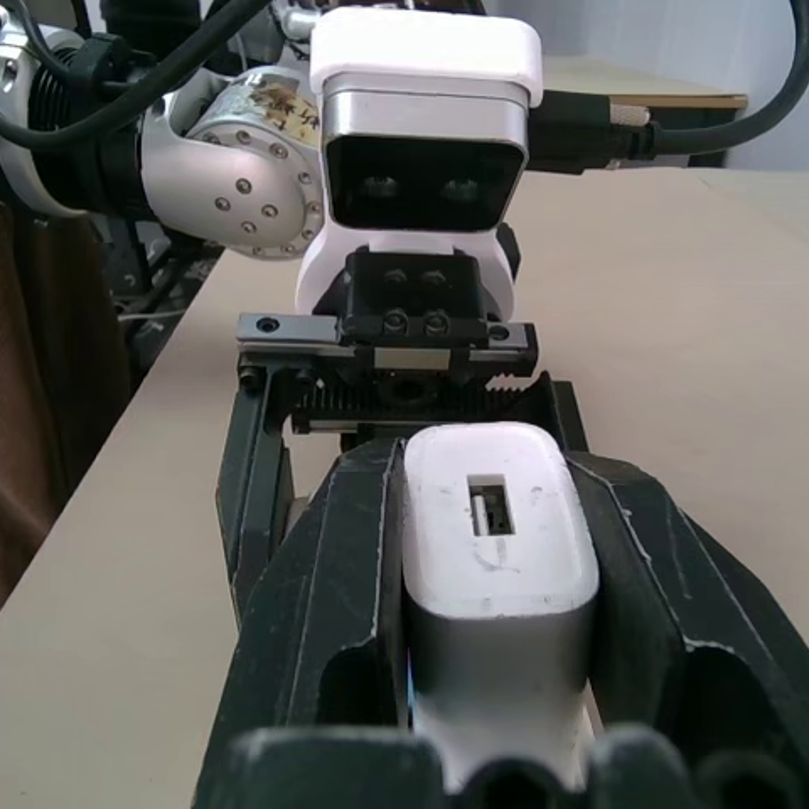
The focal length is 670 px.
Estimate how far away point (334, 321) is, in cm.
15.6
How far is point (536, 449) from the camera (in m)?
0.091
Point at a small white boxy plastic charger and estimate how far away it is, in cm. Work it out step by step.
Location: (498, 548)
Opposite edges: (412, 606), (592, 604)
Size in the image = √((592 - 412)² + (606 - 604)²) = 180 px
Physical size ≈ 1.9 cm
Distance from the camera = focal length × physical size / size in the image = 670 × 1.9 / 180 = 7.1 cm
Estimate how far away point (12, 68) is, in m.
0.219
